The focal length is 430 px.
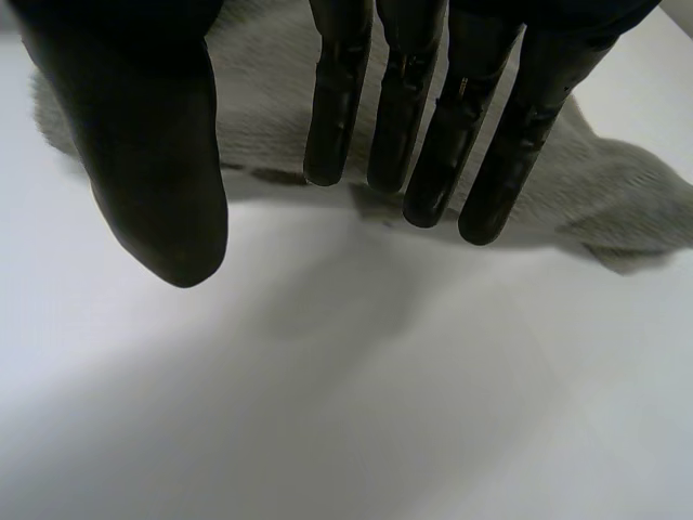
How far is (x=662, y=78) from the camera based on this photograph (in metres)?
0.47

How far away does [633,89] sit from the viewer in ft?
1.41

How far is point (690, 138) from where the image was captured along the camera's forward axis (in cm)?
42.3

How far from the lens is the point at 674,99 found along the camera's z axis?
17.83 inches

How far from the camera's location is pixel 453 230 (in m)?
0.27
